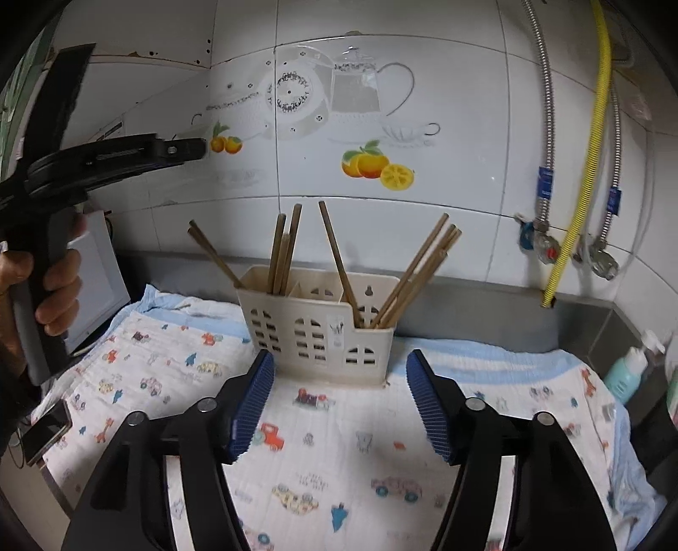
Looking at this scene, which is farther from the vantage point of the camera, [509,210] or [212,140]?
[212,140]

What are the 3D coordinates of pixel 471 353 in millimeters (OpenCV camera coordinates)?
(218, 107, 378)

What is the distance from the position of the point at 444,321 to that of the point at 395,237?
155 mm

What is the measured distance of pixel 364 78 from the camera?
26.1cm

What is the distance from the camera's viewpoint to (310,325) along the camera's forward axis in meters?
0.291

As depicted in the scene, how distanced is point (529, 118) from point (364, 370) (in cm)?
41.6

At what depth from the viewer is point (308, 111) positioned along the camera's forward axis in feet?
0.988

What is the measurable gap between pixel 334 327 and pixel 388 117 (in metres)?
0.275

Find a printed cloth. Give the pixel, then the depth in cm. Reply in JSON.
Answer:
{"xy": [339, 428], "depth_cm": 28.2}

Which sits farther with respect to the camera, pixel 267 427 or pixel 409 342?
pixel 409 342

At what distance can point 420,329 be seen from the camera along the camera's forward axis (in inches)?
16.00

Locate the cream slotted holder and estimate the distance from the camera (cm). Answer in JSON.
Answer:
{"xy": [318, 335], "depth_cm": 29.8}

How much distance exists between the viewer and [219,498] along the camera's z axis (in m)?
0.042

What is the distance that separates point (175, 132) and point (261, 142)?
0.650ft

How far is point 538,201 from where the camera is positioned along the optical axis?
0.268 metres

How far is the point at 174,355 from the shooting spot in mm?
375

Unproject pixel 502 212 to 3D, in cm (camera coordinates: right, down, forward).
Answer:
(23.3, -10.8, 30.6)

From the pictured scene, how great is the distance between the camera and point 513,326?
0.360m

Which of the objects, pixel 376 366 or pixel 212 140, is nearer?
pixel 376 366
